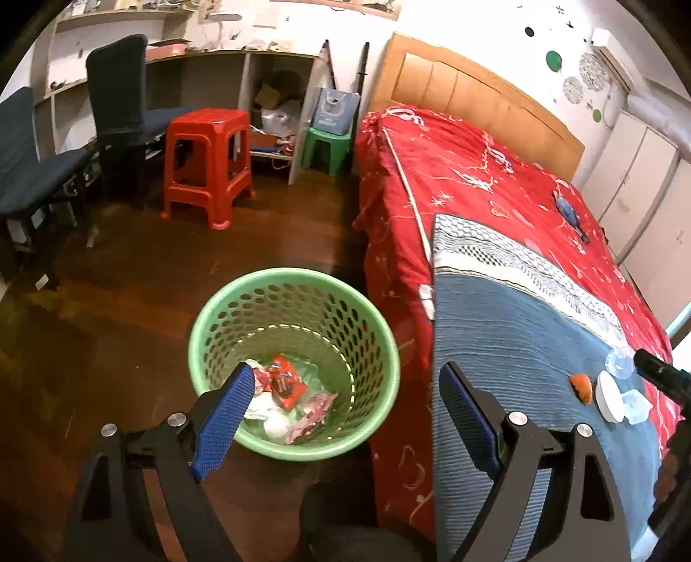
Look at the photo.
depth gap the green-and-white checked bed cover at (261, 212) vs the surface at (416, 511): green-and-white checked bed cover not visible
green perforated trash basket in view: yep
the small green stool or the surface at (407, 236) farther away: the small green stool
red wrapper position in the image: (285, 383)
pixel of the red stool: (207, 160)
